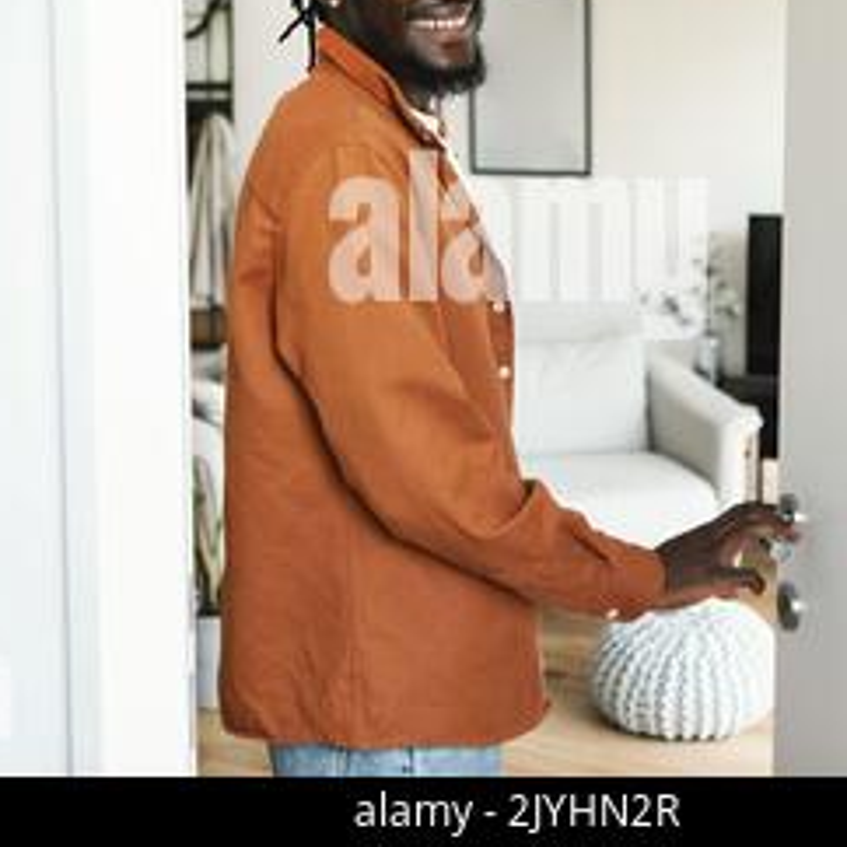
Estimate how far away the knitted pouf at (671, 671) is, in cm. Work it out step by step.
Opposite edges: (590, 671), (774, 670)
Real size ≈ 35.6 cm
Size in the image = sqrt((774 - 590)^2 + (671 - 670)^2) = 184 px
Focal length ≈ 1520 px
Depth = focal length * real size / size in the image = 1520 * 35.6 / 184 = 294.1 cm
